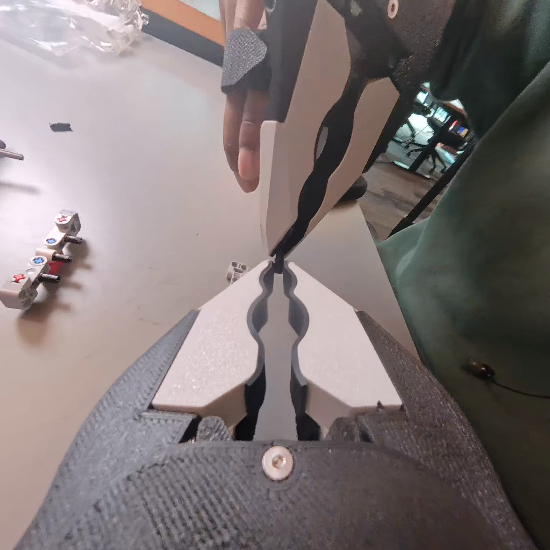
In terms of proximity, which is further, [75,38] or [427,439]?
[75,38]

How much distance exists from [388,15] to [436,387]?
0.460 feet

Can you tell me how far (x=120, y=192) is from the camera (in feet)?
0.76

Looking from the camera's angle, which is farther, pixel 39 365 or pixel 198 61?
pixel 198 61

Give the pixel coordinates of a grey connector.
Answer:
(237, 269)

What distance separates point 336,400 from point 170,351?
51 millimetres

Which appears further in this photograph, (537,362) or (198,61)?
(198,61)

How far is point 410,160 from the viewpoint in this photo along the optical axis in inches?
136.02

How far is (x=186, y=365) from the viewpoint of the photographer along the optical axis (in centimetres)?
7.4

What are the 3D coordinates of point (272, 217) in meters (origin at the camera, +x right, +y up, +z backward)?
(-0.001, 0.028, -0.132)

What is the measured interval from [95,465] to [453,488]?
0.236ft

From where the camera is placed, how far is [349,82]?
4.96 inches

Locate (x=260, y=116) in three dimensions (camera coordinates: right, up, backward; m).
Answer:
(-0.007, 0.076, -0.129)

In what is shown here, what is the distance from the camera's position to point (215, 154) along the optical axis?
0.33 metres

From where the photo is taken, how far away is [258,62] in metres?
0.11

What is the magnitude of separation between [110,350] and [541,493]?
282 millimetres

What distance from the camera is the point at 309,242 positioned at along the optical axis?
28.5cm

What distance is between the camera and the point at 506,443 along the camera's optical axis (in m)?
0.17
